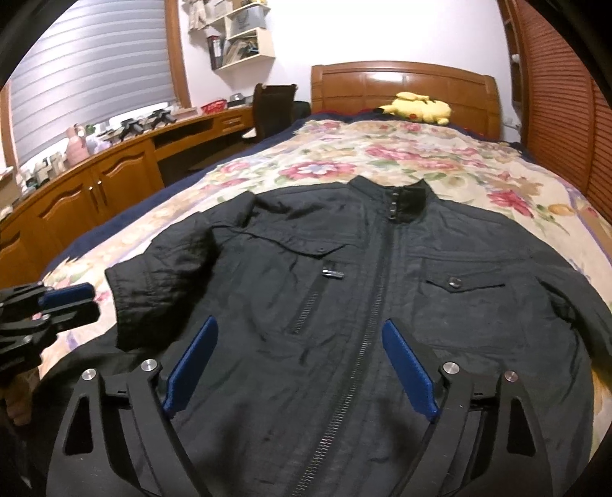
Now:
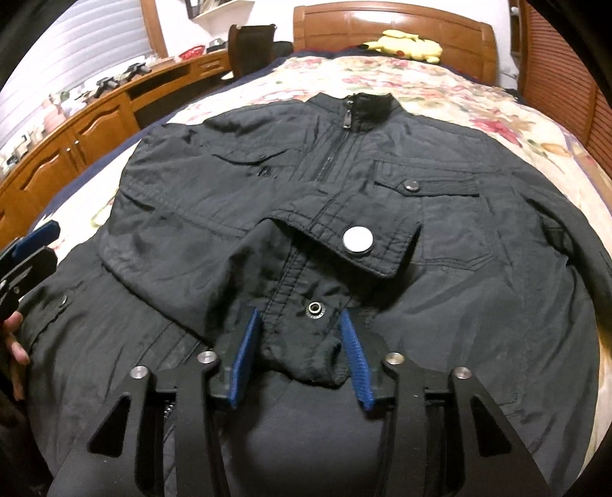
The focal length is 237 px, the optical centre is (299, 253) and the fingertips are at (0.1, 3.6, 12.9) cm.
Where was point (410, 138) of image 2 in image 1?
[446, 230]
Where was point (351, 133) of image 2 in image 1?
[395, 224]
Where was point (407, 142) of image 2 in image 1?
[445, 234]
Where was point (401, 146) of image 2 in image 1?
[441, 239]
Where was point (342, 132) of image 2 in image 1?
[387, 223]
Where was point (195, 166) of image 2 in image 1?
[256, 252]
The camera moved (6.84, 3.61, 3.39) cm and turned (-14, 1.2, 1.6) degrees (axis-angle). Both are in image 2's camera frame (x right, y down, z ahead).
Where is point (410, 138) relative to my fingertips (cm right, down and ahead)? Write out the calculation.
In image 1: (446, 230)
Lens distortion: too large to triangulate
Estimated depth ≈ 25.6 cm
Right of the camera ≈ 14.4 cm
Down from the camera ≈ -14.9 cm
Offset = (right, down, depth) − fingertips = (14.4, -14.9, 25.6) − (0.1, 3.6, 12.9) = (14.3, -18.5, 12.7) cm
Would the fingertips close on that exact spot? no
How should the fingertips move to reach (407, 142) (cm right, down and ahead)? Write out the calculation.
In image 1: (445, 234)
Lens distortion: too large to triangulate
Estimated depth ≈ 25.2 cm
Right of the camera ≈ 13.7 cm
Down from the camera ≈ -14.0 cm
Offset = (right, down, depth) − fingertips = (13.7, -14.0, 25.2) − (0.1, 3.6, 12.9) = (13.6, -17.6, 12.3) cm
Would the fingertips close on that exact spot? no
